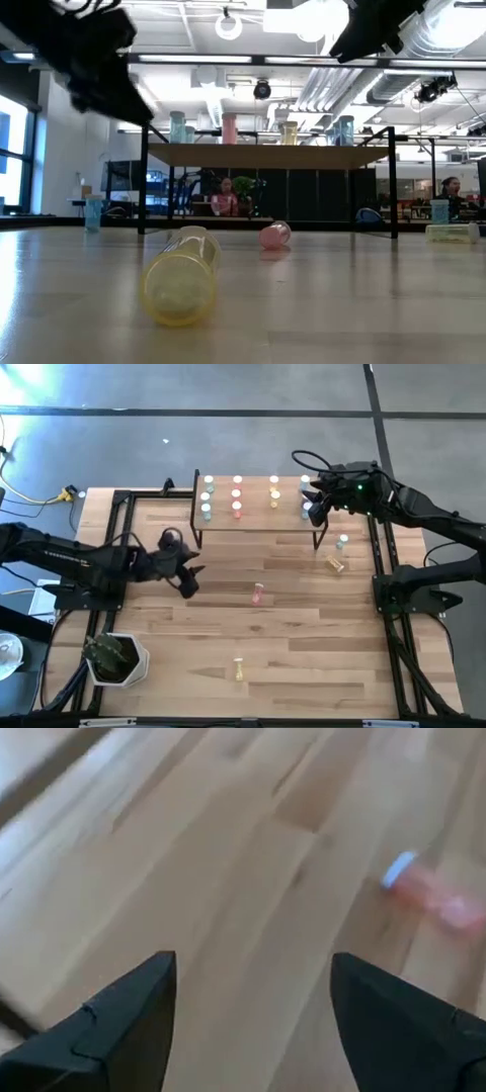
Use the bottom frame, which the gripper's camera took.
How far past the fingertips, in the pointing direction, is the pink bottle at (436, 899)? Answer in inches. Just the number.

6.9

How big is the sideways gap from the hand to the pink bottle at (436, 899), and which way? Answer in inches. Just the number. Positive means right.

5.2

